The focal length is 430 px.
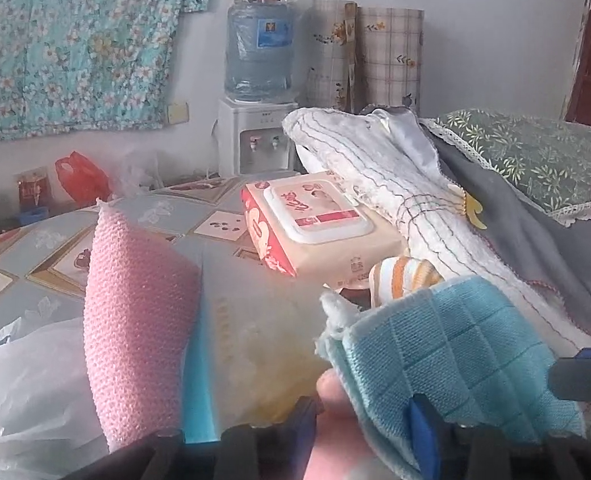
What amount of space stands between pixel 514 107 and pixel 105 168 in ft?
6.990

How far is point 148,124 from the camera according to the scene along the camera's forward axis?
1.623m

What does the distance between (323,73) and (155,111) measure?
0.683 m

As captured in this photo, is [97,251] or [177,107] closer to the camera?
[97,251]

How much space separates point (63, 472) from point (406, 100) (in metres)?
1.829

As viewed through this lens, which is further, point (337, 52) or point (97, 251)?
point (337, 52)

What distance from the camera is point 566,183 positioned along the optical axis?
475mm

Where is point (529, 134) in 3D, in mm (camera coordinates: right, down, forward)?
(342, -172, 561)

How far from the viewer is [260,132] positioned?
5.213 ft

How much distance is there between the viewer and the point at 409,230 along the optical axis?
34.5cm

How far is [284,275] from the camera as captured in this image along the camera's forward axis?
20.2cm

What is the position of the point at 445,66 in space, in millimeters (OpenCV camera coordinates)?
(699, -884, 1892)

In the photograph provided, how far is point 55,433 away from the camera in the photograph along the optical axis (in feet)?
0.430

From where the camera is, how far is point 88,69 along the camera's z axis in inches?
56.06

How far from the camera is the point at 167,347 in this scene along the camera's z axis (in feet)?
0.521

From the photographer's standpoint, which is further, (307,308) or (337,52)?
(337,52)

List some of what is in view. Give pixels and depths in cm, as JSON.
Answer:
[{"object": "pink sponge", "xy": [139, 329], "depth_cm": 15.2}, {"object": "white knitted blanket", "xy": [415, 204], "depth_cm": 35.9}]

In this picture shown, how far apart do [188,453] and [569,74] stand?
2970 millimetres
